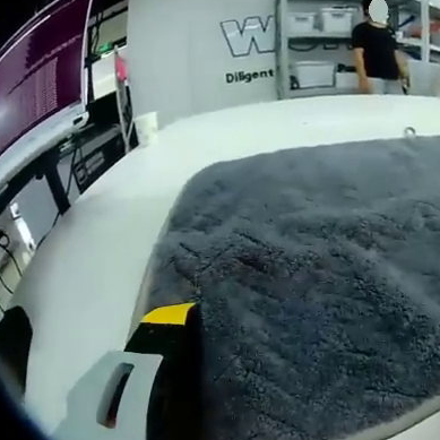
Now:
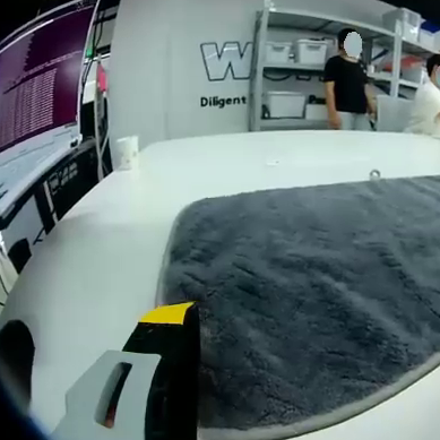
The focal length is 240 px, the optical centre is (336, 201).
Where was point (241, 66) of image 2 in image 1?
[265, 39]
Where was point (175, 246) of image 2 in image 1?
[177, 213]
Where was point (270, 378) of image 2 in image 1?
[263, 387]
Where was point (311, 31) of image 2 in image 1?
[334, 0]
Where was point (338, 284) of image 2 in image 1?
[368, 253]
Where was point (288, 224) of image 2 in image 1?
[310, 182]
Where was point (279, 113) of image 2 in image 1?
[309, 83]
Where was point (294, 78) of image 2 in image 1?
[321, 48]
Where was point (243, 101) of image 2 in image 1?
[270, 74]
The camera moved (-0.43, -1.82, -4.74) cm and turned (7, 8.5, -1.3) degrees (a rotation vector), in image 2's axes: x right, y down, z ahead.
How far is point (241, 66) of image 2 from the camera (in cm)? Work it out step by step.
Match in image 1: (265, 39)
Lens distortion: too large to triangulate
Depth ≈ 224.3 cm
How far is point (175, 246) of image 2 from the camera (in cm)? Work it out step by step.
Match in image 1: (177, 213)
Lens distortion: too large to triangulate
Depth ≈ 21.2 cm
